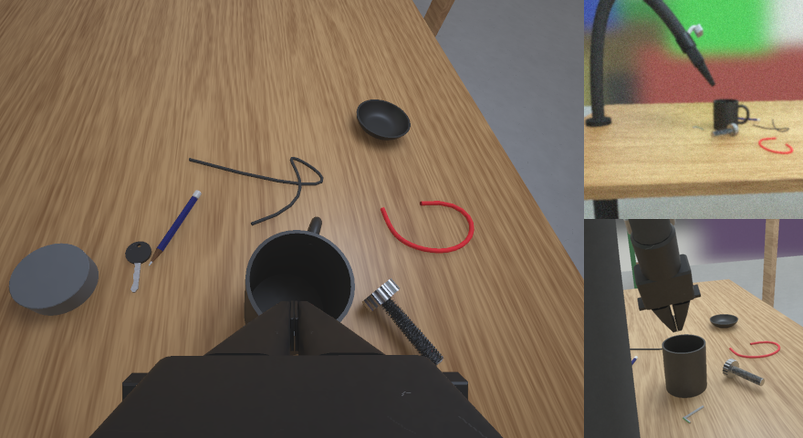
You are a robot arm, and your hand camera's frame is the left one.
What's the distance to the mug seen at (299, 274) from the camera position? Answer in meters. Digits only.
0.314
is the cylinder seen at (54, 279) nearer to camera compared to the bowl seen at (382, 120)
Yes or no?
yes
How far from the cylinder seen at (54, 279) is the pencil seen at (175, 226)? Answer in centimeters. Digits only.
11.2
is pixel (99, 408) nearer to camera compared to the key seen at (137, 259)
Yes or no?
yes
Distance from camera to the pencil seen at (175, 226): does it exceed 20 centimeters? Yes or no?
yes
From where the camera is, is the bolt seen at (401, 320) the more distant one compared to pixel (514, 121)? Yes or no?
no
